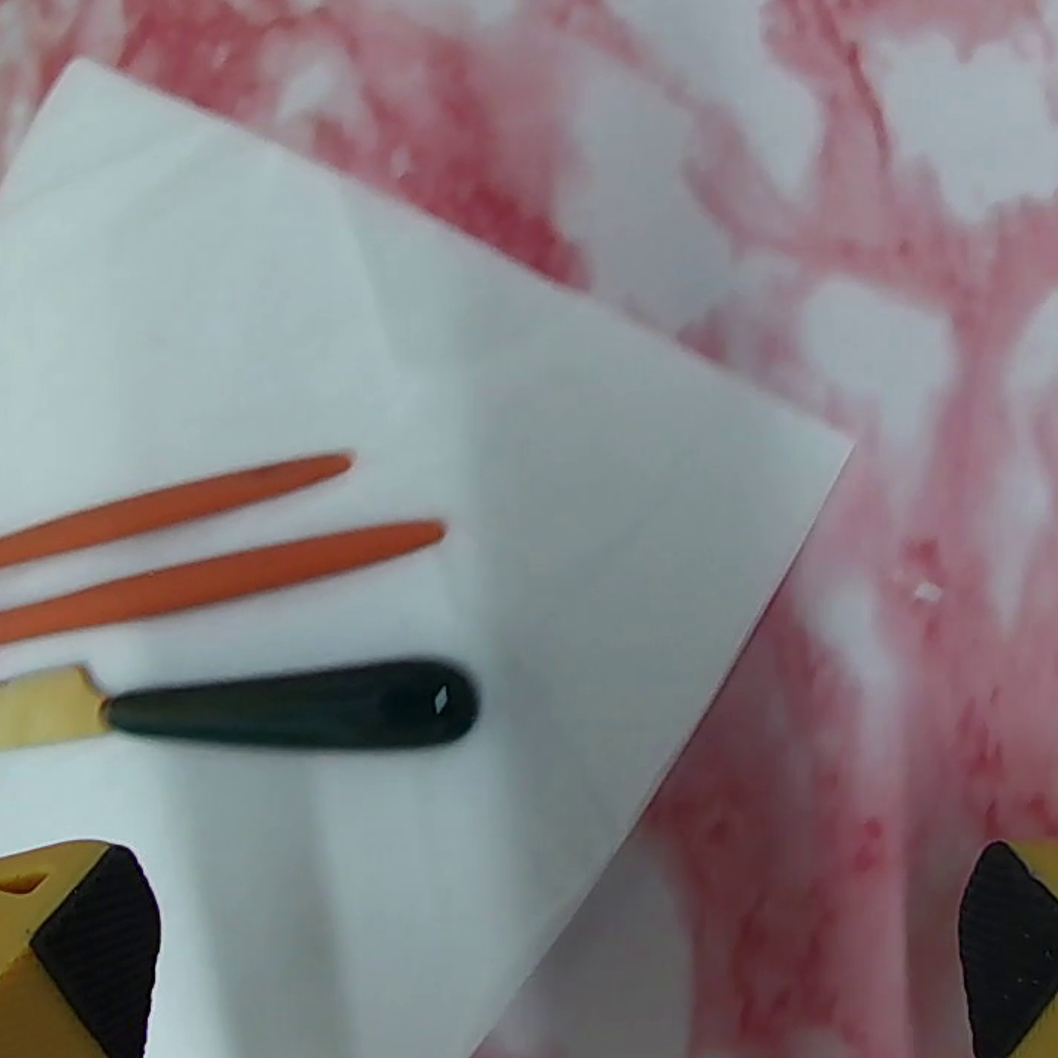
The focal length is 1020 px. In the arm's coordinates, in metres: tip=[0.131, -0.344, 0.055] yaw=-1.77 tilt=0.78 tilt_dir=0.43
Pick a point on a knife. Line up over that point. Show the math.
Knife: at (279, 706)
Where the gripper would land: (676, 778)
Gap right in the image ≈ -0.064 m
Gap up in the image ≈ 0.007 m
Image right, in the arm's axes = (cos(yaw), sin(yaw)) = (cos(-1.77), sin(-1.77)) = (-0.198, -0.980)
Image up, in the arm's axes = (-sin(yaw), cos(yaw)) = (0.980, -0.198)
Move = gap right · image right + gap up · image up = -0.064 · (-0.198, -0.980) + 0.007 · (0.980, -0.198) = (0.020, 0.061) m
Target = tip + move = (0.131, -0.344) + (0.020, 0.061) = (0.151, -0.283) m
Distance to move = √(0.020² + 0.061²) = 0.064 m
Lined up before moving (within 0.02 m)? 0.064 ≥ 0.02, so no
